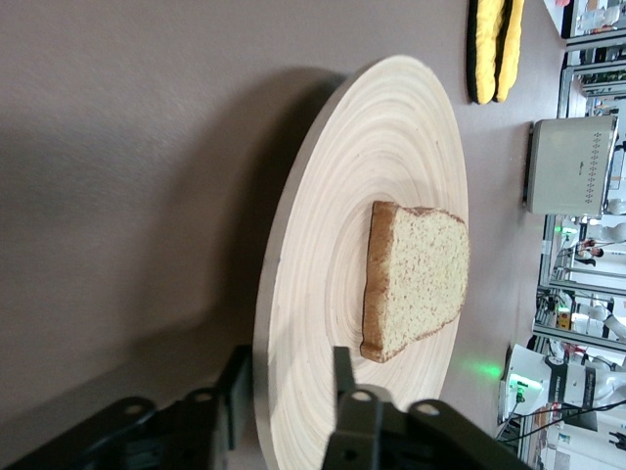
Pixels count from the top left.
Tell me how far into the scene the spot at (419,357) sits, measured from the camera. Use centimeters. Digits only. 34.9
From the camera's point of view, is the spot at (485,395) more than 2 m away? no
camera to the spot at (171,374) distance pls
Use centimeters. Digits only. 16.9
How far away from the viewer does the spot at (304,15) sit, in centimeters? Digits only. 21.6
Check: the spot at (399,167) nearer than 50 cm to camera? yes
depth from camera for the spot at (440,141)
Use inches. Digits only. 12.7
